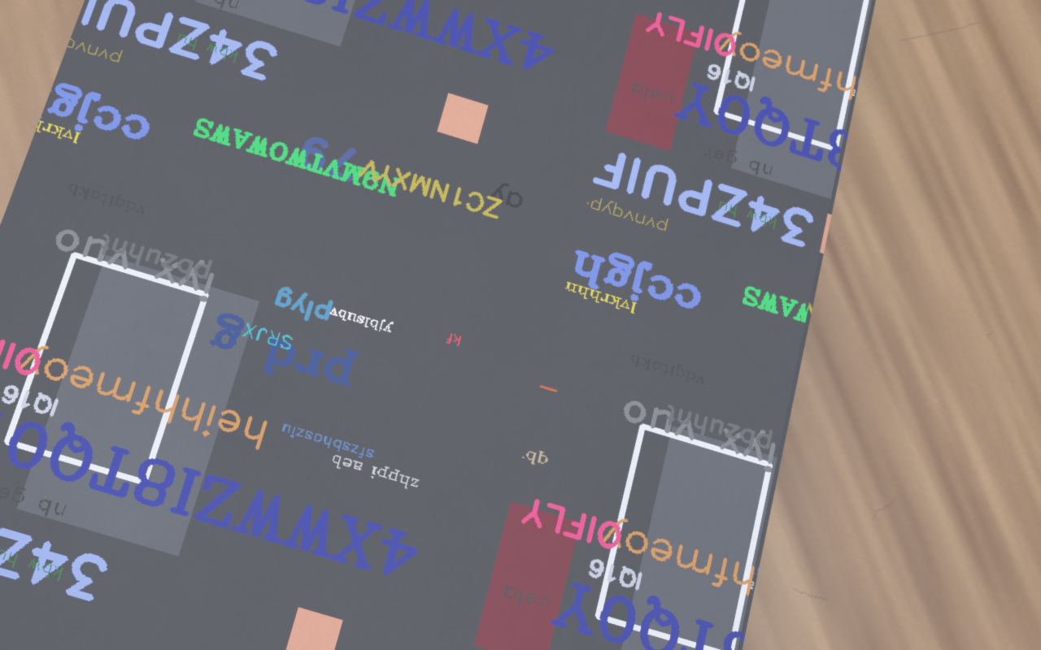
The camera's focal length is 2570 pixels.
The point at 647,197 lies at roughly 19.1 in from the camera.
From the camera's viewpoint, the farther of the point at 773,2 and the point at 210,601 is the point at 773,2.
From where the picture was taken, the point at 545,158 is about 19.0 in away.
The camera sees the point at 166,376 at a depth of 17.7 in.
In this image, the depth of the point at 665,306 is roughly 18.7 in.
